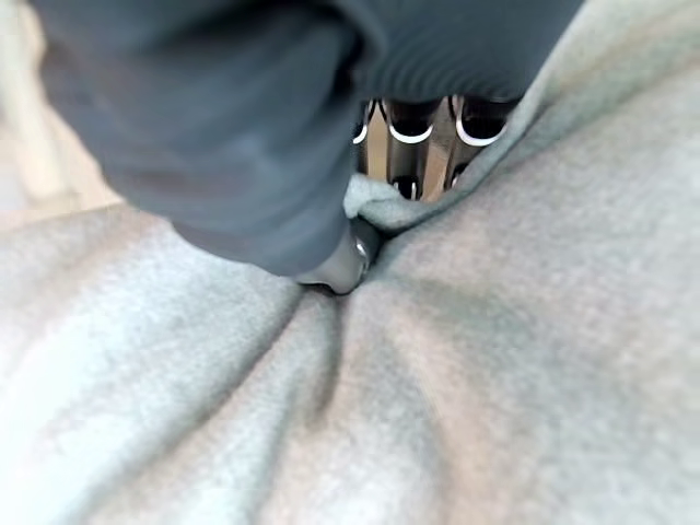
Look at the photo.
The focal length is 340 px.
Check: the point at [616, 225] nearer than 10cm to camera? yes
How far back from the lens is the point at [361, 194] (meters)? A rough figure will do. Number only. 0.09
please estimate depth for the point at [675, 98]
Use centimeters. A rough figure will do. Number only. 8
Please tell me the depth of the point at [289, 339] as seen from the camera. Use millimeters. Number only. 80
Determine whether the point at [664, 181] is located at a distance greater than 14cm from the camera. no
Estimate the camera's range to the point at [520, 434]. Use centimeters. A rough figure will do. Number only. 6
